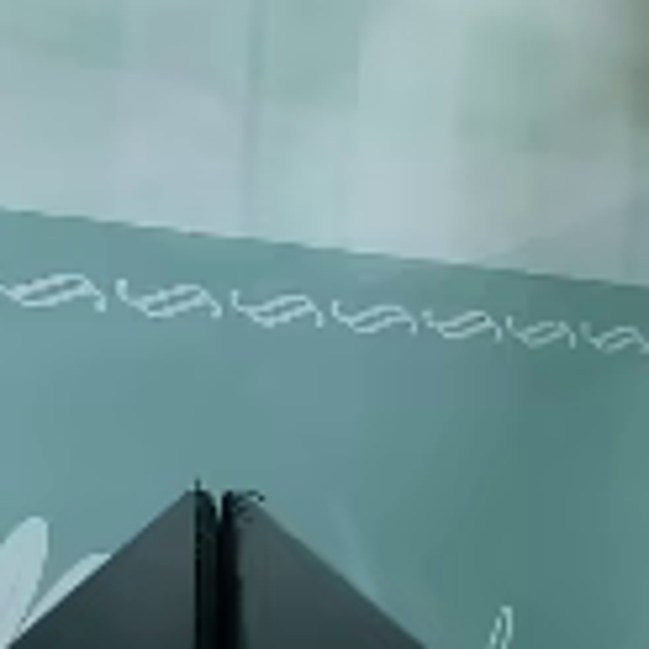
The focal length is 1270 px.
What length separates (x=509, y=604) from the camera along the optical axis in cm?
40.5

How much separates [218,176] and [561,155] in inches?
5.24

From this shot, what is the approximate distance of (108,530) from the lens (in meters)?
0.318

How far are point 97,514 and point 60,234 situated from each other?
7.1cm

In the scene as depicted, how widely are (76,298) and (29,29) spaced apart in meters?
0.067

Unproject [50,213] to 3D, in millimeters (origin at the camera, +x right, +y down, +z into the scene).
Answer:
(-68, -27, 310)

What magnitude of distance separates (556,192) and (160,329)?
15.5 cm

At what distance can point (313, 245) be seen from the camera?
359 millimetres

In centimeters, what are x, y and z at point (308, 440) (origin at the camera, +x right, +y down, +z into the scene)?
(-0.5, 3.3, 35.8)

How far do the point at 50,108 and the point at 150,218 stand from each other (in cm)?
3.9

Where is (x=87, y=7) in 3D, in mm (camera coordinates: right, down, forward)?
(-59, -79, 315)

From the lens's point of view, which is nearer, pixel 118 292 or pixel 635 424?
pixel 118 292

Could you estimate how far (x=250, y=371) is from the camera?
346 millimetres

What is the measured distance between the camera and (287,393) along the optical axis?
0.353 m

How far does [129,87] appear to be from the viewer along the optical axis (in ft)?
1.059

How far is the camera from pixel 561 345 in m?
0.422

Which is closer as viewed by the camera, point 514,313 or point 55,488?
point 55,488

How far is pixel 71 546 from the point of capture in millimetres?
312

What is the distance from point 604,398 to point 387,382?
9.5 cm

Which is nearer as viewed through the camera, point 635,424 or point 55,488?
point 55,488

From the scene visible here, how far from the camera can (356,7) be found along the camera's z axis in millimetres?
367
